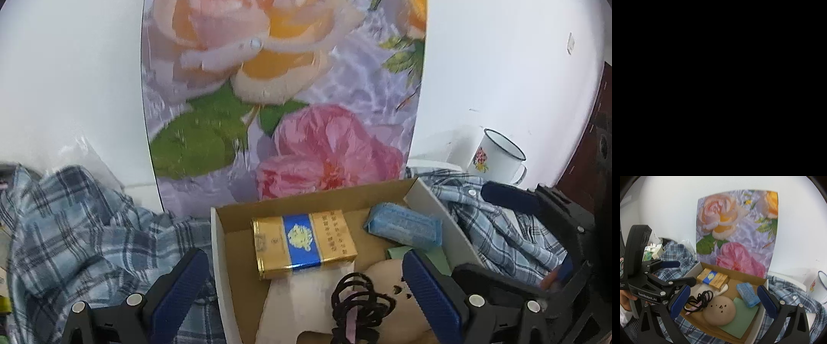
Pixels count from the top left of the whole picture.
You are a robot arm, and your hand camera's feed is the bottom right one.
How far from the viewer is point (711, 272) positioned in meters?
0.245

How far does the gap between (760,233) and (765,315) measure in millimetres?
219

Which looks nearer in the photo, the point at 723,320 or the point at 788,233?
the point at 723,320

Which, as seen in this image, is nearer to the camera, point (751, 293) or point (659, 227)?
point (751, 293)

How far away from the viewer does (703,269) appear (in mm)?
298

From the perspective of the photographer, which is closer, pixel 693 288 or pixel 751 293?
pixel 751 293

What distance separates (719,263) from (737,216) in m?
0.173

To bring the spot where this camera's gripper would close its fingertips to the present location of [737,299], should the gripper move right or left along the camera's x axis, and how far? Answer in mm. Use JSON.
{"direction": "right", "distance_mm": 36}

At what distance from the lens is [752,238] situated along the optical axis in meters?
0.202

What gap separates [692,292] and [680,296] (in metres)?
0.151

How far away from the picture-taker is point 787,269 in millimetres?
241

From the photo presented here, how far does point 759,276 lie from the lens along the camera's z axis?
8.84 inches

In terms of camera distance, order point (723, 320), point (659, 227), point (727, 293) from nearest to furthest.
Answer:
point (723, 320)
point (727, 293)
point (659, 227)

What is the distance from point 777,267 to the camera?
26.4 centimetres

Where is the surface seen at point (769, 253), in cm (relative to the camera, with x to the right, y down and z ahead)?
(12.4, -2.5, 19.0)

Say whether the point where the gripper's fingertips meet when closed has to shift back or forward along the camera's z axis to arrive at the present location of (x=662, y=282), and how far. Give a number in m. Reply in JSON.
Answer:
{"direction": "back", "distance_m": 0.047}

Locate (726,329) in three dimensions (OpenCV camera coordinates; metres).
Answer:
(0.007, 0.150, 0.131)

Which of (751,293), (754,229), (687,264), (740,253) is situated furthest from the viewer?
(687,264)

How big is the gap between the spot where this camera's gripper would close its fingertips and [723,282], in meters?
0.089

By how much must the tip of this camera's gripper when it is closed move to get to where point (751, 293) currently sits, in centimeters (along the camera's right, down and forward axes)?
(6.5, 3.7, 3.8)

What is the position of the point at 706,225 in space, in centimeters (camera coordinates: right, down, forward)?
(-6.0, -13.3, 26.4)

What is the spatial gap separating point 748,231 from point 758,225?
0.034 meters

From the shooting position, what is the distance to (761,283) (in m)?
0.209

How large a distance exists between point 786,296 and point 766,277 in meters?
0.101

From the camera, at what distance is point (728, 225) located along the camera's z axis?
0.224 meters

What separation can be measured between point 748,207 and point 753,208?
1.5 centimetres

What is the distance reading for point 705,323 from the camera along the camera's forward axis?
0.472ft
